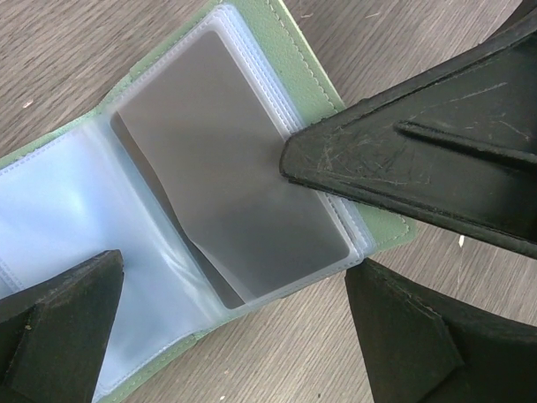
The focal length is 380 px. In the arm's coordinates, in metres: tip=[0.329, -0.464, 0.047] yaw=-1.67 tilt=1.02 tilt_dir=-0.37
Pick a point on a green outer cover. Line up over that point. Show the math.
Green outer cover: at (268, 19)
Spot straight below the gripper: (231, 259)
Offset right in the image ≈ -0.005 m (as if seen from straight overhead; perspective puts the point's pixel right of the landing spot)
Offset up in the image ≈ 0.076 m
Image right, in the arm's axes = (cos(yaw), sin(yaw)) = (cos(-1.67), sin(-1.67)) = (-0.099, -0.995)
Image up, in the arm's axes = (-sin(yaw), cos(yaw)) = (0.995, -0.099)
Move = offset right * image right + offset up * image up = -0.005 * (-0.099, -0.995) + 0.076 * (0.995, -0.099) = (0.076, -0.003) m
Target = tip + move = (0.329, -0.464) + (0.076, -0.003) = (0.405, -0.467) m
Distance to move = sqrt(0.076^2 + (-0.003)^2) = 0.076 m
Already lined up (within 0.02 m)? 0.076 >= 0.02, so no
